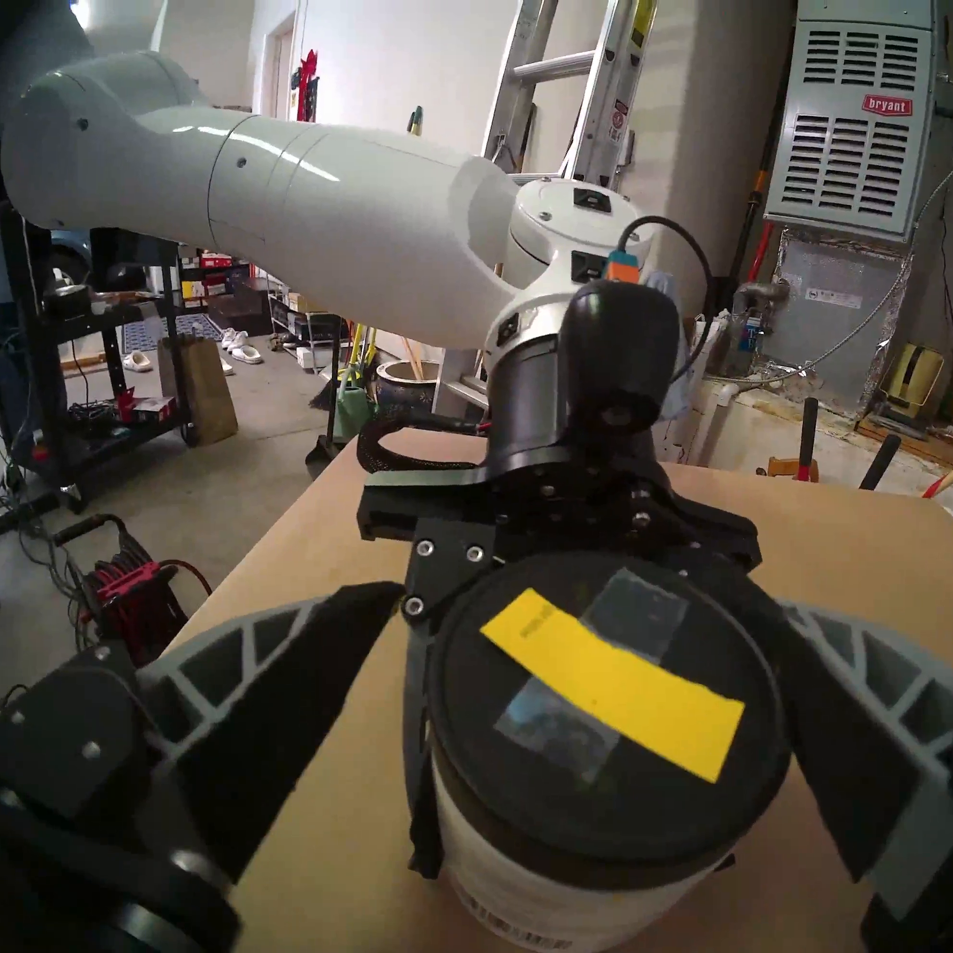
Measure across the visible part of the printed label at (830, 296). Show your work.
Physical size ≈ 15.0 cm
Endpoints: (806, 292), (862, 303)
Size in pixels = √((862 − 806)² + (303 − 292)²) = 57 px
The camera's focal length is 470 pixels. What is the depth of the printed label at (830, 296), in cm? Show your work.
Distance from the camera = focal length × physical size ÷ size in pixels = 470 × 15.0 ÷ 57 = 123.7 cm
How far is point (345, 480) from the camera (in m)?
0.276
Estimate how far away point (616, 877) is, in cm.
6.0
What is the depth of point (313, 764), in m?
0.136
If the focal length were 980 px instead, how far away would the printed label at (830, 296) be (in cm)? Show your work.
Distance from the camera = focal length × physical size ÷ size in pixels = 980 × 15.0 ÷ 57 = 257.9 cm
